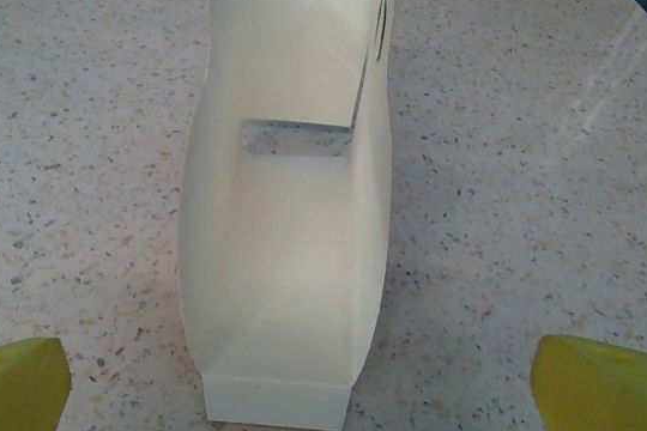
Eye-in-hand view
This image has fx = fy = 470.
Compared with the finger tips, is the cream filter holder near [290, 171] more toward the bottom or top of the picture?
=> top
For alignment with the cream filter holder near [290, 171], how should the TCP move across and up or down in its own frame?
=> left by 0.3 centimeters, then down by 2.2 centimeters
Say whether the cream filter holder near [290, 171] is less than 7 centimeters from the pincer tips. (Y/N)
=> N
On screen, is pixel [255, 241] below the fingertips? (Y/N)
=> N
